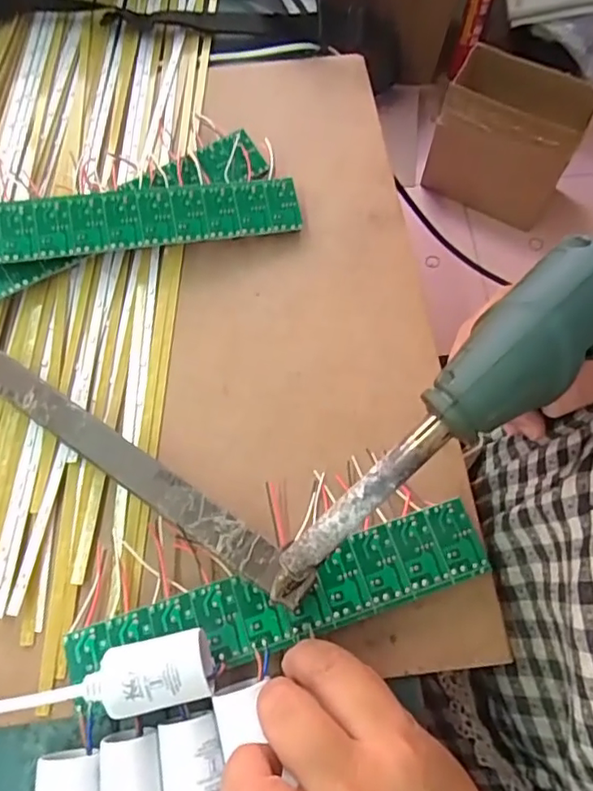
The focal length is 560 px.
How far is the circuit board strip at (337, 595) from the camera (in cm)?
27.7
